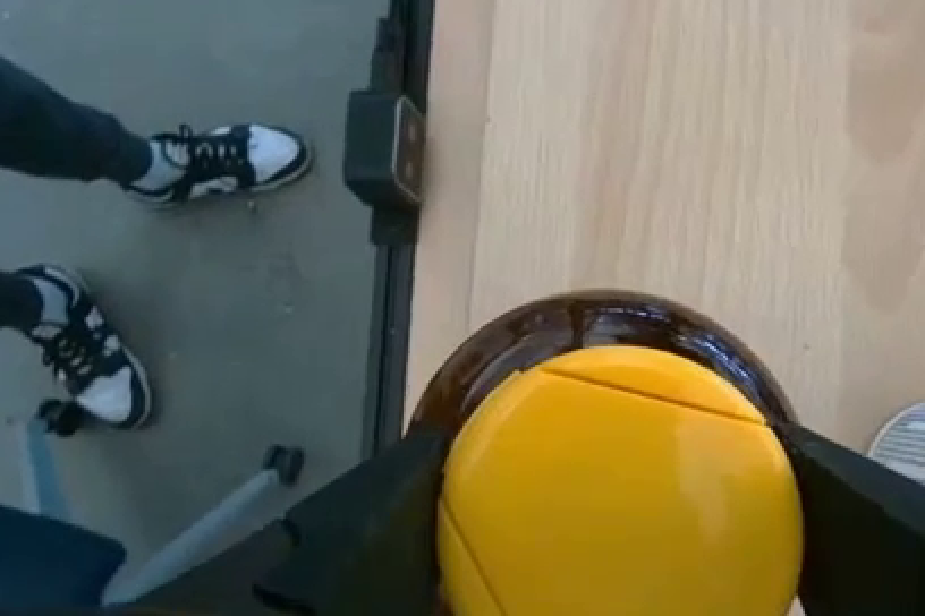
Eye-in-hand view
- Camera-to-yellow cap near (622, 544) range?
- around 8.7 cm
